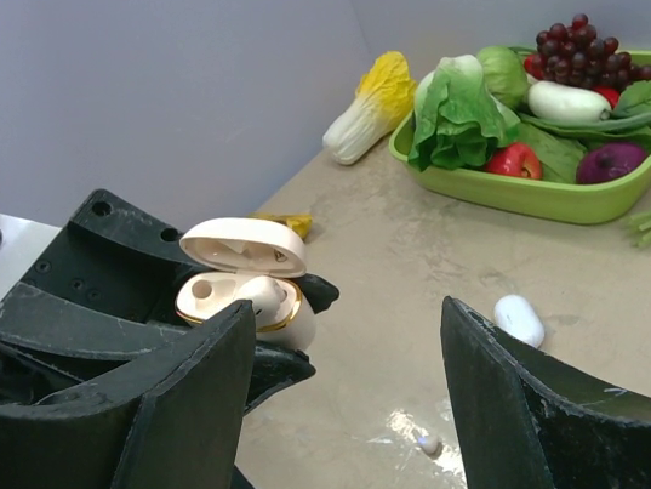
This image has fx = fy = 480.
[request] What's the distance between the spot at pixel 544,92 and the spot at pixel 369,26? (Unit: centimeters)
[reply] Approximately 43.0cm.
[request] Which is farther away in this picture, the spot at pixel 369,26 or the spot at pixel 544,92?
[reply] The spot at pixel 369,26.
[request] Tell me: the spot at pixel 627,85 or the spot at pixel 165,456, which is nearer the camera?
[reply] The spot at pixel 165,456.
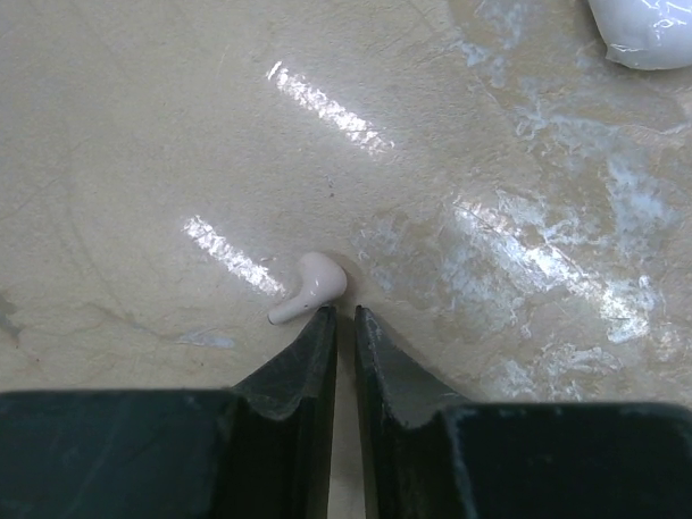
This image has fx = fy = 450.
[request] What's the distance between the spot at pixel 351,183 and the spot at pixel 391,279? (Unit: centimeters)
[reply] Approximately 3.6cm.
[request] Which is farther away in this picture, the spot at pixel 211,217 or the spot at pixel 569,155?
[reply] The spot at pixel 211,217.
